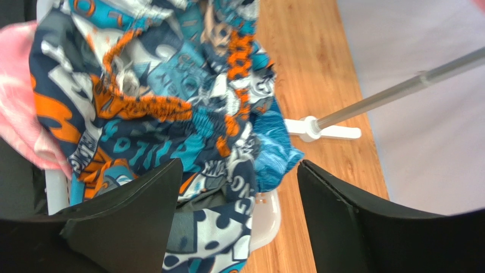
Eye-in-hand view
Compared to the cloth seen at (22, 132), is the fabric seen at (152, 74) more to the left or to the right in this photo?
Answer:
right
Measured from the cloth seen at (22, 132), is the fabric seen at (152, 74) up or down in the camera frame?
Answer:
up
